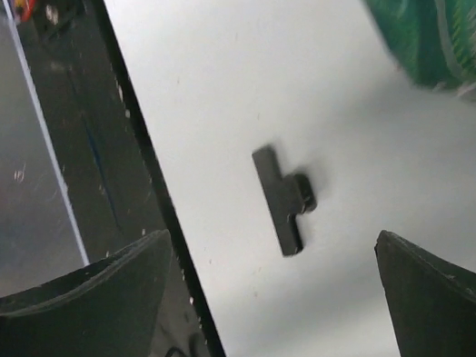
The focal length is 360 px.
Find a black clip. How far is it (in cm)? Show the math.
Location: (284, 199)
Endpoints: (267, 204), (312, 190)
Apparent size = sqrt((312 - 267)^2 + (204 - 190)^2) = 47 px
Physical size ≈ 4.3 cm
Depth = focal length * physical size / apparent size = 360 * 4.3 / 47 = 32.9 cm
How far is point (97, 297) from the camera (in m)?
0.09
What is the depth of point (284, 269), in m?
0.33
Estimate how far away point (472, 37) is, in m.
0.17
